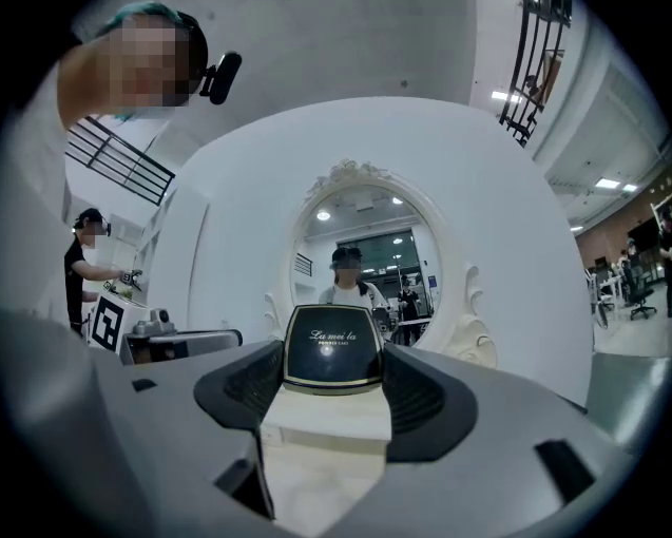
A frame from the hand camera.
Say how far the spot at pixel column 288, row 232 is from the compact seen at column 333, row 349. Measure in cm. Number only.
50.6

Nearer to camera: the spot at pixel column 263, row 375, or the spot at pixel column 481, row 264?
spot at pixel column 263, row 375

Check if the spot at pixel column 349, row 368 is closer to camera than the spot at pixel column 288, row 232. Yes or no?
Yes.

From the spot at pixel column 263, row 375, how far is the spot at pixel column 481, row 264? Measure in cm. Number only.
49.3

